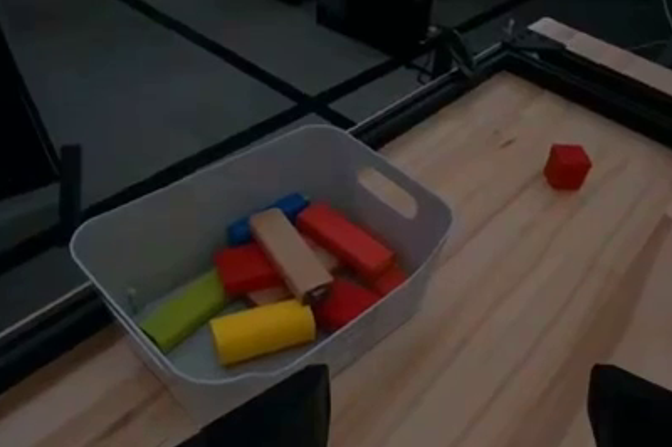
[INFO] the longer bars approach depth from the jaw tips (centimetres): 24
[INFO] the longer bars left/right of gripper: left
